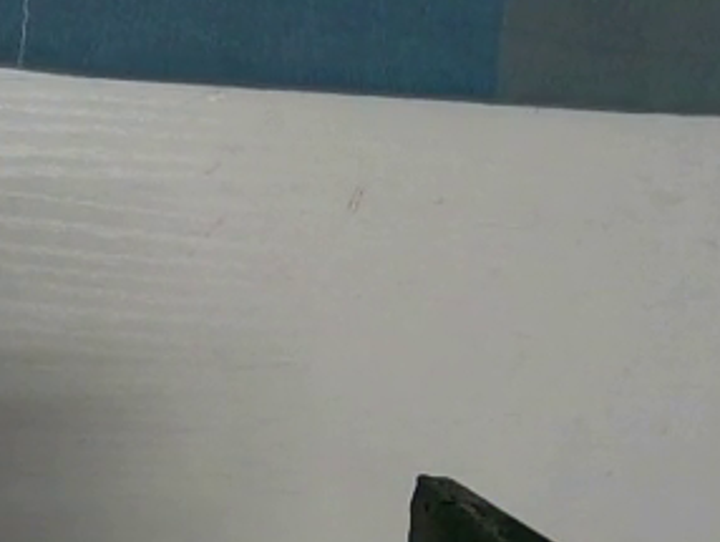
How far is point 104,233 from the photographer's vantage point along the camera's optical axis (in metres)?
0.25

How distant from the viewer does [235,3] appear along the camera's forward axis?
0.806 feet

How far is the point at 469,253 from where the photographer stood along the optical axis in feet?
0.97

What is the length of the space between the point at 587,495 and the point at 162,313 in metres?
0.17

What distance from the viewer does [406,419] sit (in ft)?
0.99

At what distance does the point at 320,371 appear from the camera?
11.23 inches

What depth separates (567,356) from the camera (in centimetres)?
32.3

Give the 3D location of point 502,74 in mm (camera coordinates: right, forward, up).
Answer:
(37, 284, 52)

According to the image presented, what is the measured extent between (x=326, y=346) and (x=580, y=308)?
0.08m

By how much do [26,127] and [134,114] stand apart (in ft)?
0.09

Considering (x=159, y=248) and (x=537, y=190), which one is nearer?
(x=159, y=248)

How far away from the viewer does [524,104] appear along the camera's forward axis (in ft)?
0.95

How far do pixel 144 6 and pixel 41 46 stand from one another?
0.03m

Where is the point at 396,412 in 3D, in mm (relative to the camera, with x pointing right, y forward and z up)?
(11, 301, -42)

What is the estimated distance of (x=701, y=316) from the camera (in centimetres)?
34.2

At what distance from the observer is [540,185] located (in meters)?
0.30

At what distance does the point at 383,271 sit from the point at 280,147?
48 millimetres

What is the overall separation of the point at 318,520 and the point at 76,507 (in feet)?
0.25

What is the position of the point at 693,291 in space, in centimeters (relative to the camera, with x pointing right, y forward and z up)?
(10.3, 33.8, -0.8)

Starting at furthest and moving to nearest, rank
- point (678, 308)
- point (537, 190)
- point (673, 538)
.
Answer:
point (673, 538) > point (678, 308) > point (537, 190)

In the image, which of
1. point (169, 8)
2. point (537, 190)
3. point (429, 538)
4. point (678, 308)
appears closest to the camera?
point (429, 538)

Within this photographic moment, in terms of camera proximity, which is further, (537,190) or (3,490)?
(537,190)

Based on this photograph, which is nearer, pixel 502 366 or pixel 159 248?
pixel 159 248
